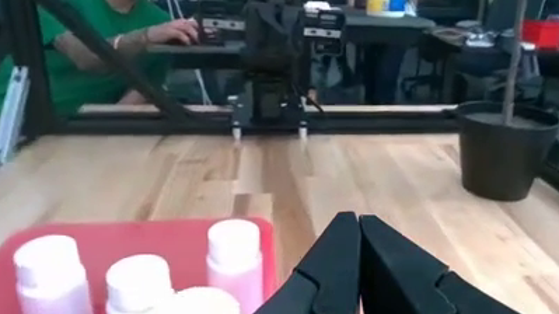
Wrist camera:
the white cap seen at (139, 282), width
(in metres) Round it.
0.04

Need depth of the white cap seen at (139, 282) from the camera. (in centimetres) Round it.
27

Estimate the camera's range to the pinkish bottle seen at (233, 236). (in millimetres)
321

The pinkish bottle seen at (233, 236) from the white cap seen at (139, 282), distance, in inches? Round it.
3

